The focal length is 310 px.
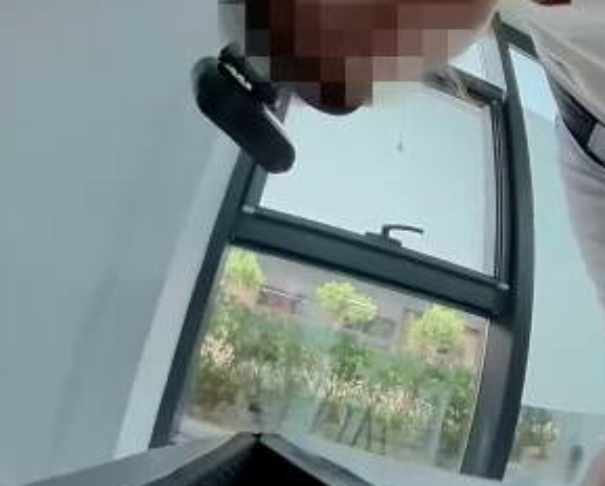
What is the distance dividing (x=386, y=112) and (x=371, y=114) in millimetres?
60

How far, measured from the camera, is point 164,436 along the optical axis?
61.9 cm

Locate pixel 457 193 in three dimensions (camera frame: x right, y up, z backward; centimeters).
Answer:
(52.7, 17.2, -104.2)

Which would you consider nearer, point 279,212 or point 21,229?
point 21,229

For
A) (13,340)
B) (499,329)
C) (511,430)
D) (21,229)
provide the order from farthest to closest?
(499,329)
(511,430)
(21,229)
(13,340)

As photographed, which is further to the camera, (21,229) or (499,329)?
(499,329)

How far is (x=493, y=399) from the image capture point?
820mm

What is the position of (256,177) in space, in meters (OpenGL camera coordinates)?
(-0.129, 0.191, -0.891)

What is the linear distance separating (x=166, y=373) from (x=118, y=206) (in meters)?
0.399

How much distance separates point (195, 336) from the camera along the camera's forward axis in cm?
71.1

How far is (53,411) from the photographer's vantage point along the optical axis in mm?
387

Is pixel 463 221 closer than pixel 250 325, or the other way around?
pixel 250 325

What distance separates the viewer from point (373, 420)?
0.817m

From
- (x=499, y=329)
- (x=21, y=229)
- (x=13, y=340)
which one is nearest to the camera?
(x=13, y=340)

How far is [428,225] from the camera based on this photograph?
98.5cm

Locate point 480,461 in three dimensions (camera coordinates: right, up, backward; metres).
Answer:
(0.547, -0.623, -0.753)

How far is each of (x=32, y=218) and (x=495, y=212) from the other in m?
1.315

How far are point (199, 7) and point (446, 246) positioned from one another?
0.990 meters

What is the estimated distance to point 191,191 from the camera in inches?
21.70

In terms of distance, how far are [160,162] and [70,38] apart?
20.91 inches

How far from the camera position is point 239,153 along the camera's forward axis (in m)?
0.869

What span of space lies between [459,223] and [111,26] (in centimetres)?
117.6

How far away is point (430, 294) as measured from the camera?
0.910 metres
